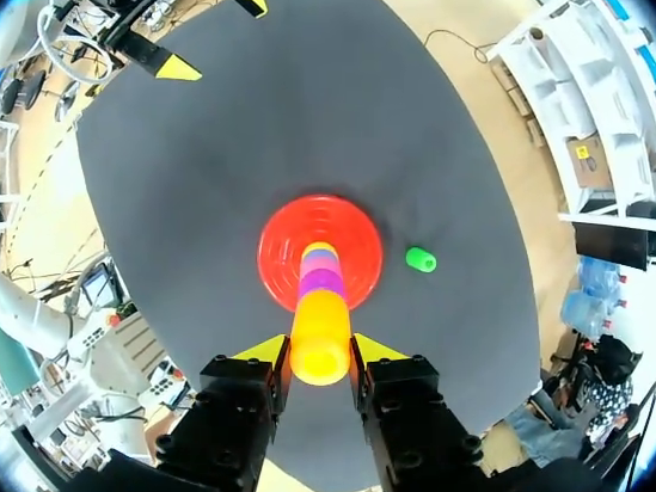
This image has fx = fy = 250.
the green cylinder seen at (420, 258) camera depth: 325 millimeters
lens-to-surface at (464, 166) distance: 347 millimeters
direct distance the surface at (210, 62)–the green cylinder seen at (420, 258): 453 millimeters
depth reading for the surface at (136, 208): 330 millimeters
